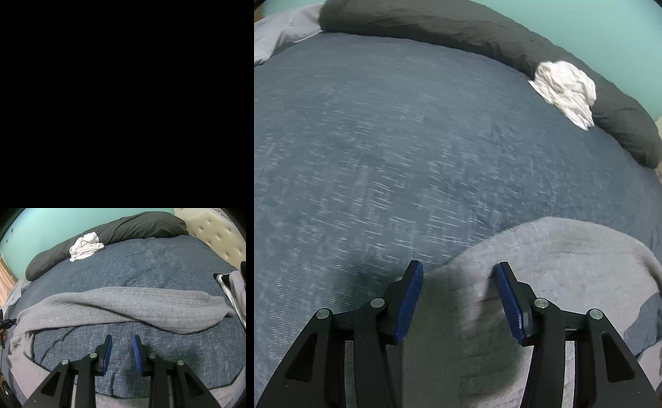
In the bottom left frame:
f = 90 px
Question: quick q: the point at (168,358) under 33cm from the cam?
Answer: Yes.

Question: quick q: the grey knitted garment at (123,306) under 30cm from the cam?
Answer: Yes.

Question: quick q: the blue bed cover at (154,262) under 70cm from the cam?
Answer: Yes.

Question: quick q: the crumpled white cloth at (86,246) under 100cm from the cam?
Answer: Yes.

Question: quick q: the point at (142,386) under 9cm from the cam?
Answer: No.

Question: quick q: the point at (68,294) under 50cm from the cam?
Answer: Yes.

